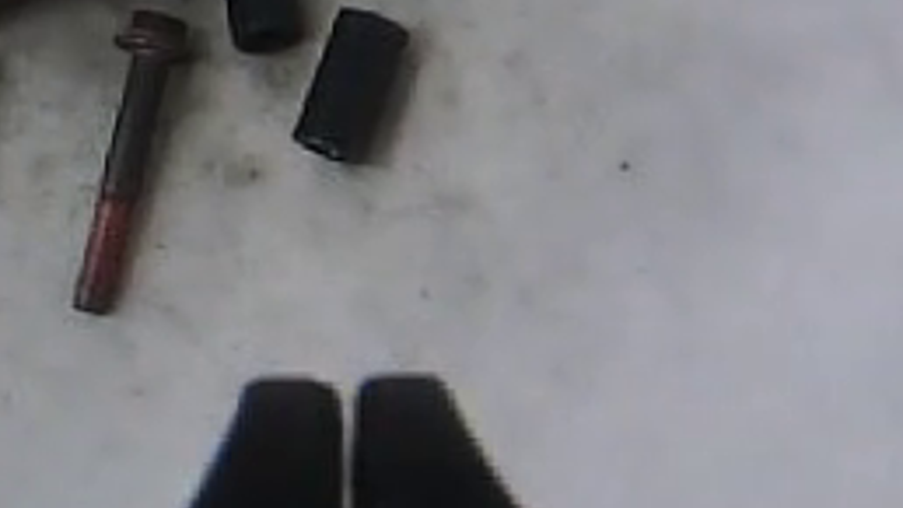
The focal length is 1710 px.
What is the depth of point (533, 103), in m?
0.396
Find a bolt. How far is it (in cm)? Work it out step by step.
Pixel: (159, 47)
Edge pixels: (111, 310), (159, 16)
Span in pixels = √((159 − 111)² + (310 − 16)²) = 298 px
True span ≈ 7.2 cm
Distance = focal length × true span ÷ span in pixels = 1710 × 7.2 ÷ 298 = 41.3 cm
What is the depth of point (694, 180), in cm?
37.7
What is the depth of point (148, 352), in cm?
40.8
